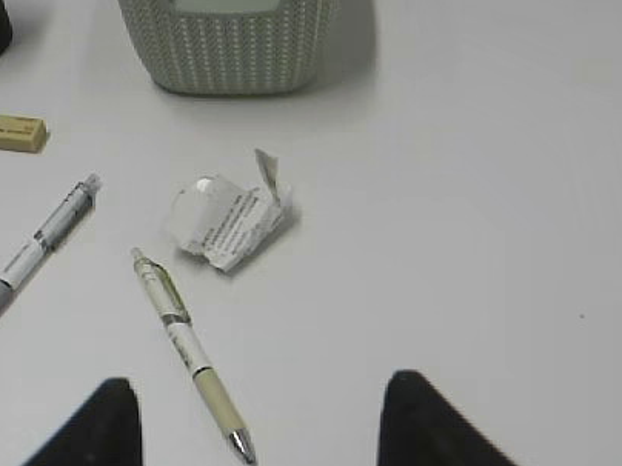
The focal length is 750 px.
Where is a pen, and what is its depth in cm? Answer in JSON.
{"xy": [77, 203], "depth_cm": 45.1}
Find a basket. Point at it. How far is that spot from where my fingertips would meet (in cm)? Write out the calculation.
Where the fingertips would meet: pixel (264, 434), depth ≈ 12.1 cm
Basket: pixel (228, 13), depth ≈ 46.2 cm
Ahead = object depth - fingertip depth = 46.2 - 12.1 = 34.1 cm
Right of the fingertips ≈ -2.5 cm
Down from the fingertips ≈ -18.6 cm
Straight-line distance = sqrt(ahead^2 + right^2 + down^2) = sqrt(34.1^2 + (-2.5)^2 + (-18.6)^2) = 38.9 cm
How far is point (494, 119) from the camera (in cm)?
50.1
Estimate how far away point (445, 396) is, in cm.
37.7
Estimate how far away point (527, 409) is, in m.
0.371
